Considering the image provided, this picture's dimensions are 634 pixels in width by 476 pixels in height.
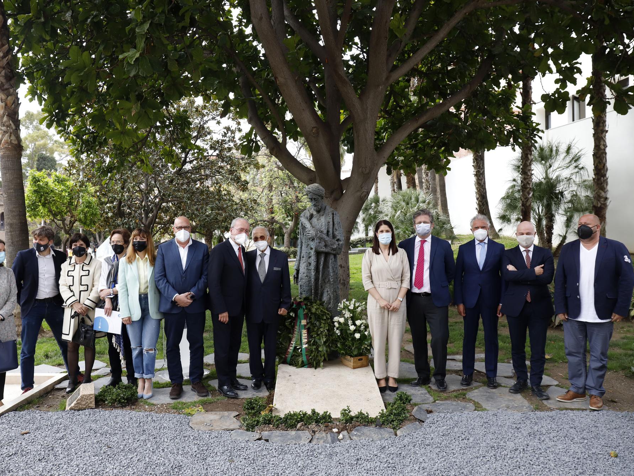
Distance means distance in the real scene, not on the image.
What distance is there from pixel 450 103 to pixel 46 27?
20.9ft

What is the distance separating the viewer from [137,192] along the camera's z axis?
16.8 m

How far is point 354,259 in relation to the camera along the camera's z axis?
991 inches

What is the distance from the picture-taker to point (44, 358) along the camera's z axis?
7621 mm

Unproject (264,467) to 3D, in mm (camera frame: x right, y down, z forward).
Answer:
(-445, 1926, 4037)

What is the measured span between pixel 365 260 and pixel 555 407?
2.71 metres

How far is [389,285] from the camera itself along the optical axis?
5987mm

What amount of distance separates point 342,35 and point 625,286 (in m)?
5.22

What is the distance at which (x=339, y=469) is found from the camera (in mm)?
3995

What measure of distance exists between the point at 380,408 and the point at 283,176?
23.9 meters

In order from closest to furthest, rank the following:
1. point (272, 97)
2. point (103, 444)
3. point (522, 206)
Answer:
point (103, 444) → point (272, 97) → point (522, 206)

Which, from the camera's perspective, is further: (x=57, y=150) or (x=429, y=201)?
(x=57, y=150)

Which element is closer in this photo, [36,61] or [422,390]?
[422,390]

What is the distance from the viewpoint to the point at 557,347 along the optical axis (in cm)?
834

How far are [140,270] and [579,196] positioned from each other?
1398 cm

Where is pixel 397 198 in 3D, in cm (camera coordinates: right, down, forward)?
(299, -149, 1807)

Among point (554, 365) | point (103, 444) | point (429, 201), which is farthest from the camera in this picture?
point (429, 201)

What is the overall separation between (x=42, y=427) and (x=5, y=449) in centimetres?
45

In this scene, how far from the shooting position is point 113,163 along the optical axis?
37.0 feet

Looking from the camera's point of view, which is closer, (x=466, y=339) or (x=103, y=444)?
(x=103, y=444)

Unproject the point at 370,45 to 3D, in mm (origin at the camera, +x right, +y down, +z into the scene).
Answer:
(842, -3054, 7670)

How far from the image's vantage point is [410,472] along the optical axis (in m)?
3.95

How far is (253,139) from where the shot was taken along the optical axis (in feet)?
33.8
